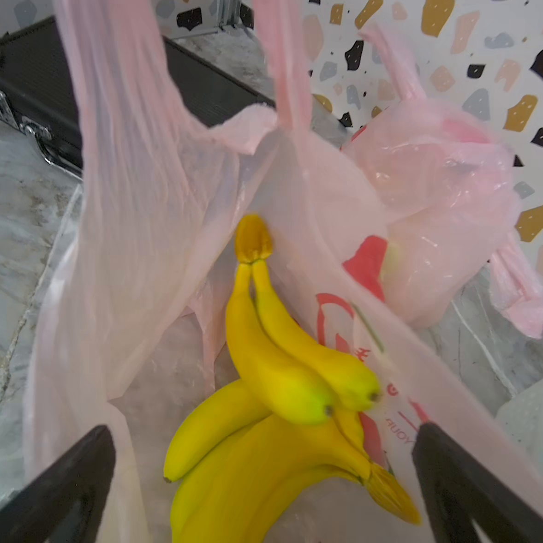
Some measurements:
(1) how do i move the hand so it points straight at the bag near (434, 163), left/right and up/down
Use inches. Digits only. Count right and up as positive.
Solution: [+6, +2]
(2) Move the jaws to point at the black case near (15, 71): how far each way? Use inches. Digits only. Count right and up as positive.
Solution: [-10, +4]
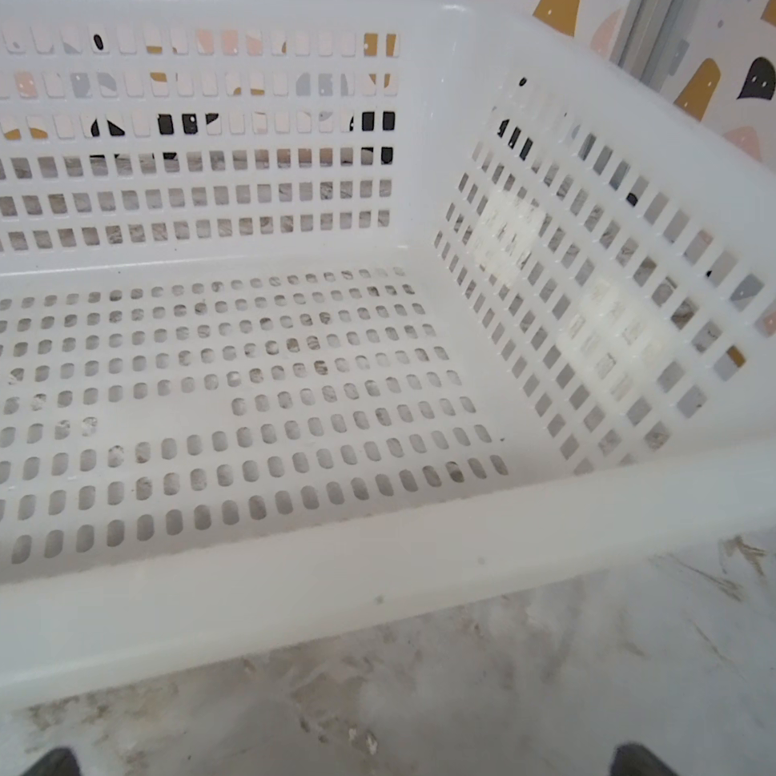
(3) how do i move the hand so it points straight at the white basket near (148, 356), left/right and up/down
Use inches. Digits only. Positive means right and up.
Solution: [-3, +1]
